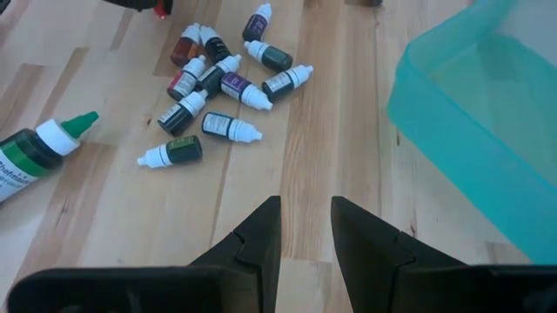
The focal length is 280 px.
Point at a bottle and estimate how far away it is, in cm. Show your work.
Location: (33, 150)
Opposite edges: (32, 131), (55, 168)
Size in the image = sqrt((55 - 32)^2 + (168 - 131)^2) = 44 px
True size: about 3.1 cm
Depth = focal length * true size / size in the image = 280 * 3.1 / 44 = 19.7 cm
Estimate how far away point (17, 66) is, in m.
0.272
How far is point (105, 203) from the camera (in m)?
0.219
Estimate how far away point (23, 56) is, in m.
0.277
